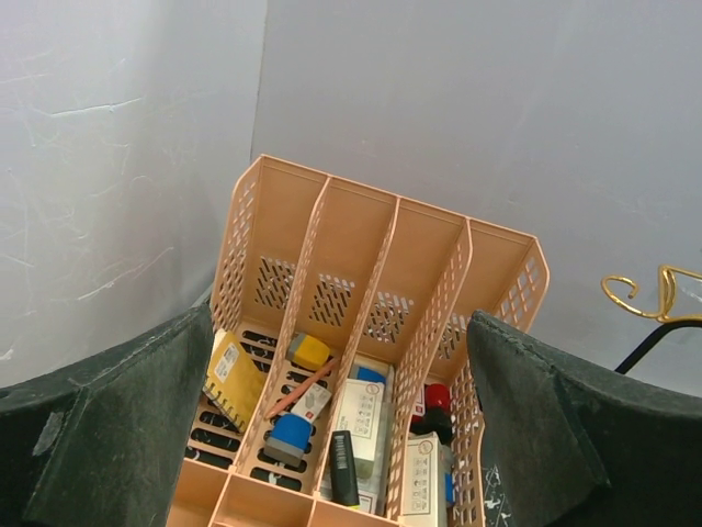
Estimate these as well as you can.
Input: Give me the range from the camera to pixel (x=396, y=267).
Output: It's 529 millimeters away.
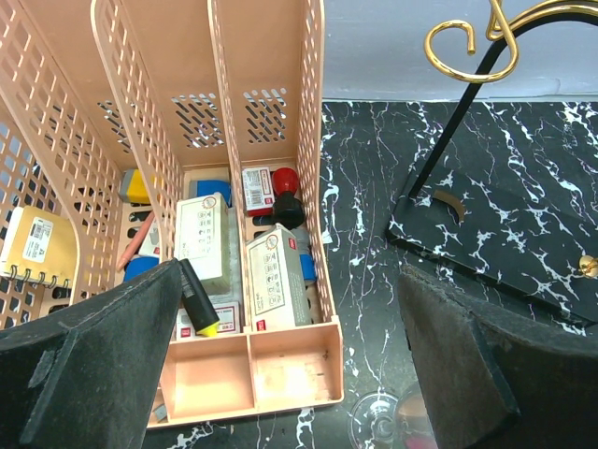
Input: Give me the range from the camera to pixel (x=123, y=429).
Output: It's 100 millimeters away.
